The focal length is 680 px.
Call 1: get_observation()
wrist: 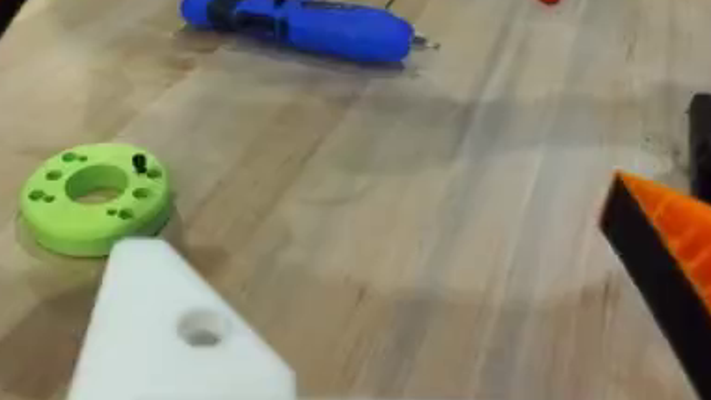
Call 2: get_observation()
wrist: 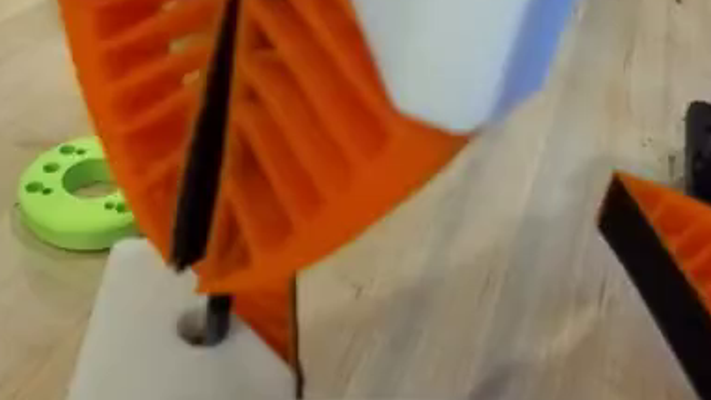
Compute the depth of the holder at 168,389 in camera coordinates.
11.7 cm
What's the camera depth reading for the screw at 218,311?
12.8 cm
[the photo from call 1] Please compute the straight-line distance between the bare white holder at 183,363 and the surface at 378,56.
46.5 cm
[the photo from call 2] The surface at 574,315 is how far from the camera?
38.8 cm
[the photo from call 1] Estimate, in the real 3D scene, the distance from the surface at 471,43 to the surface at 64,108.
35.9 cm
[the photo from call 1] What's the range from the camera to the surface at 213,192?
43.2 cm
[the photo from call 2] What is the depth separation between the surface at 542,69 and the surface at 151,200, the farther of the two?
3.5 cm
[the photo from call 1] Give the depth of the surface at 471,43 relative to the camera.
62.4 cm
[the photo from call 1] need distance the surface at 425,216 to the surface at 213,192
13.6 cm
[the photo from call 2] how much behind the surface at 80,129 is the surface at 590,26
22.6 cm
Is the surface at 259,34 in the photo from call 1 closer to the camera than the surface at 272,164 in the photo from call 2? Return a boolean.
False
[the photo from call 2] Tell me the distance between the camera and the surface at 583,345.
37.2 cm
